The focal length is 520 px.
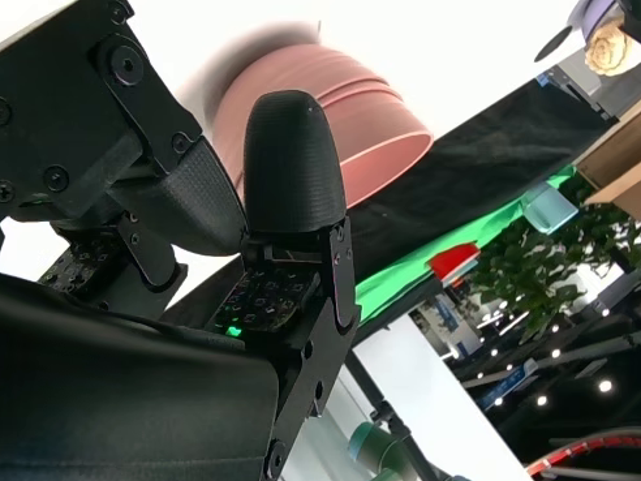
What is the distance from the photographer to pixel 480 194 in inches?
38.77

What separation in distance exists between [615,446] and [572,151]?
4.638 meters

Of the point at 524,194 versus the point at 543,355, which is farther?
the point at 543,355

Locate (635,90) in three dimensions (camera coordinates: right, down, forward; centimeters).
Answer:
(109.3, -52.2, 182.5)

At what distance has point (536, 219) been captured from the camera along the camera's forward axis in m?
1.054

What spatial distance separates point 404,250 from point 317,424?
1.171 metres

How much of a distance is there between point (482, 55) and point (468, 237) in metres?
0.514

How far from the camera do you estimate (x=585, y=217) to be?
3.801 meters

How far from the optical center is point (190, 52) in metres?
0.258

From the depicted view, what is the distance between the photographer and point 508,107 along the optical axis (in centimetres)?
104.5

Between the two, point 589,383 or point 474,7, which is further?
point 589,383

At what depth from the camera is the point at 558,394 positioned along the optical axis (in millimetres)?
5418

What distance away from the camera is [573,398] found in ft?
17.461

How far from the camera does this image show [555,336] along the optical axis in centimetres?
537.2

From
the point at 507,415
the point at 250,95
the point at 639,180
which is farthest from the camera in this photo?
the point at 507,415

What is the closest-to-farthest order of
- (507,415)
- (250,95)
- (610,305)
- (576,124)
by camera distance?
(250,95) < (576,124) < (610,305) < (507,415)

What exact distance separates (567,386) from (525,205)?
16.584 feet

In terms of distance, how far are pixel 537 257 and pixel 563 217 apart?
117.98 inches

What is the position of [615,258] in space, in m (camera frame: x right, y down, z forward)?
(2.276, 0.140, 4.075)

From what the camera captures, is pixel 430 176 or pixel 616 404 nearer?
pixel 430 176

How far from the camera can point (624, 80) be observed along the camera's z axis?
1842 millimetres

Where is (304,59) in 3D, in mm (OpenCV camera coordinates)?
(-9, -101, 284)

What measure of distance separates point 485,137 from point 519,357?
17.068 feet
